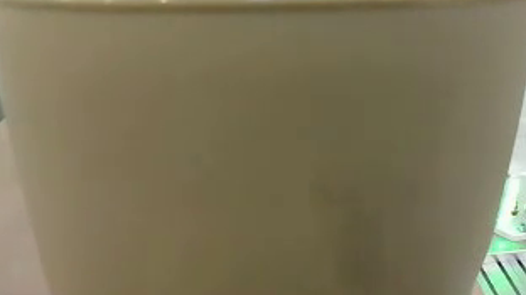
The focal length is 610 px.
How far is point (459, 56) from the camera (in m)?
0.062
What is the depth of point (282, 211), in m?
0.067
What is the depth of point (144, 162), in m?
0.067
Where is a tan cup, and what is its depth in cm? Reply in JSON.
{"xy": [263, 130], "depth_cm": 6.3}
